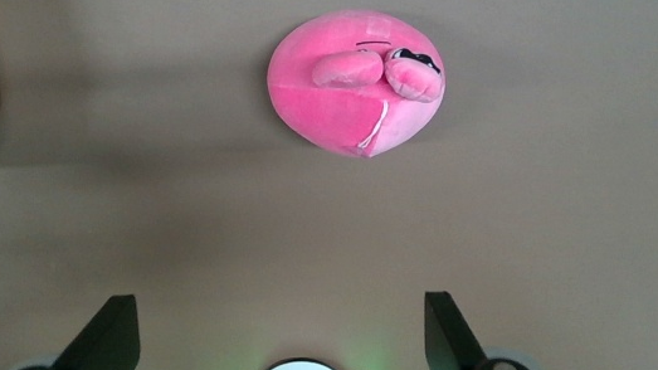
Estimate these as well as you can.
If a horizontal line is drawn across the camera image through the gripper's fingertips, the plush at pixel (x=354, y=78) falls above it.
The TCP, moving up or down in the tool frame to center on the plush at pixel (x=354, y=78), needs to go 0.07 m up.
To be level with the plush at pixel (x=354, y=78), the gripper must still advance 0.25 m.
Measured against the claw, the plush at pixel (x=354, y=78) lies right.
